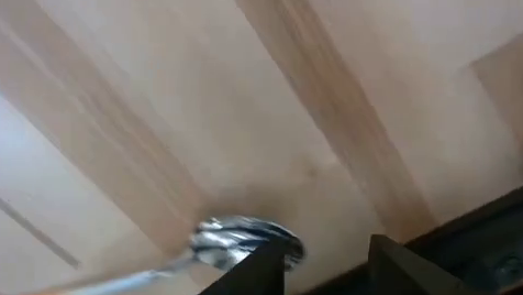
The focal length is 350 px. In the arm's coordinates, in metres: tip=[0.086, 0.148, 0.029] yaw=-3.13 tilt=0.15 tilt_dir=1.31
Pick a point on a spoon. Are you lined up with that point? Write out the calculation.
Spoon: pixel (162, 272)
Spot straight below the gripper: (321, 170)
Error right in the picture ≈ -0.085 m
Error up in the picture ≈ -0.064 m
Picture right, in the arm's axes = (cos(yaw), sin(yaw)) = (cos(-3.13), sin(-3.13)) = (-1.000, -0.012)
Picture up, in the arm's axes = (-sin(yaw), cos(yaw)) = (0.012, -1.000)
Move = error right × picture right + error up × picture up = -0.085 × (-1.000, -0.012) + (-0.064) × (0.012, -1.000) = (0.084, 0.065) m
Target = tip + move = (0.086, 0.148) + (0.084, 0.065) = (0.170, 0.213) m
Distance to move = √(0.084² + 0.065²) = 0.106 m
Lined up (within 0.02 m)? 0.106 ≥ 0.02, so no
